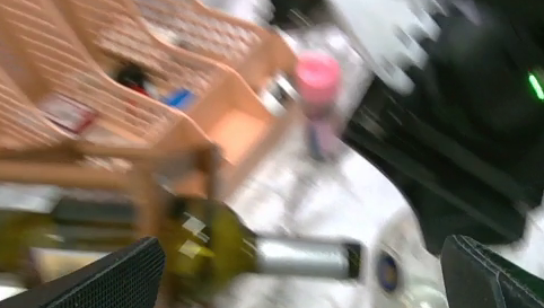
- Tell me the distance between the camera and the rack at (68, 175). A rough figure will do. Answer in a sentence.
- In this image, the depth of the rack at (68, 175) is roughly 12 inches.
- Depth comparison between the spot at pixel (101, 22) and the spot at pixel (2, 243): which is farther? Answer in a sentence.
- Between the spot at pixel (101, 22) and the spot at pixel (2, 243), the one lying at greater depth is the spot at pixel (101, 22).
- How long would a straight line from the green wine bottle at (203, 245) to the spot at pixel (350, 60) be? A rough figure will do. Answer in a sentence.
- The real-world distance between the green wine bottle at (203, 245) and the spot at pixel (350, 60) is approximately 17 inches.
